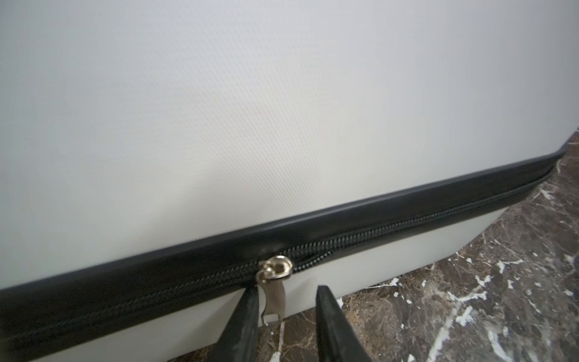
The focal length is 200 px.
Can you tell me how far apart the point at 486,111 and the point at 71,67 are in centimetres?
13.1

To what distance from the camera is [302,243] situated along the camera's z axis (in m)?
0.091

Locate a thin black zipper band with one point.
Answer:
(375, 231)

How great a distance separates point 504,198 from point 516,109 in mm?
61

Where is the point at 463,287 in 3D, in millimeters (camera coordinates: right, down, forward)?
(157, 89, 180)

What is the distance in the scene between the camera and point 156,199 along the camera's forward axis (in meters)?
0.061

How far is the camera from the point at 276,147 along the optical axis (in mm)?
65

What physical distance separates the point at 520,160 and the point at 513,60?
54 millimetres

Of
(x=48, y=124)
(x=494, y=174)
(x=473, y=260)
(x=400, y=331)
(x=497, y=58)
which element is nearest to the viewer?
(x=48, y=124)

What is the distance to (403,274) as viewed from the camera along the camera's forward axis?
19.1cm

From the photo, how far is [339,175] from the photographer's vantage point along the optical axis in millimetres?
77

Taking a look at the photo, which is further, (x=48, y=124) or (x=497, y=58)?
(x=497, y=58)

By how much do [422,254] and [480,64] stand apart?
5.58 inches

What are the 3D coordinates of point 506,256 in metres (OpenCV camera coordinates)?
(0.214, 0.070, 0.198)

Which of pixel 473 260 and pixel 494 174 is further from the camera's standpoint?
pixel 473 260

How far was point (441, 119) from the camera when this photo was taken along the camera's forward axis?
0.075 m

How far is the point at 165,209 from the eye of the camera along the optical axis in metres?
0.064

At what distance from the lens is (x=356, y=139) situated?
0.071 m
